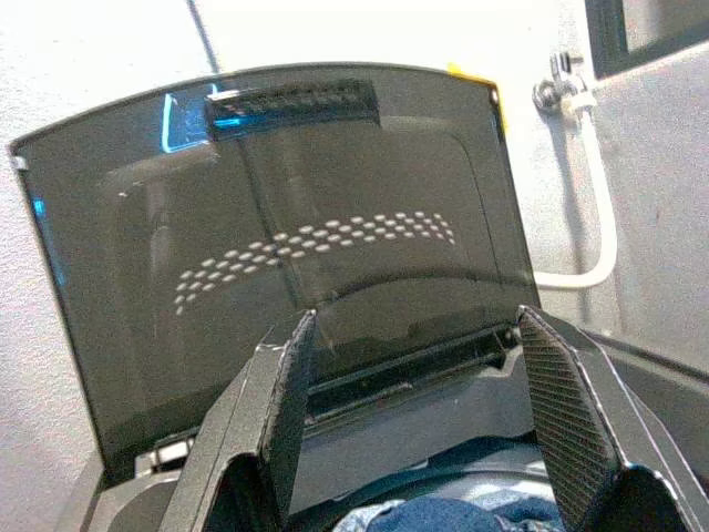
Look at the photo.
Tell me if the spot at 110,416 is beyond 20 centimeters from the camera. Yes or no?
Yes.
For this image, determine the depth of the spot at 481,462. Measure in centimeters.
~45.1 centimeters.
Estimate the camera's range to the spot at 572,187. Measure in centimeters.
~74.1 centimeters.
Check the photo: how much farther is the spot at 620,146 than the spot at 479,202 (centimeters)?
~27.2 centimeters.
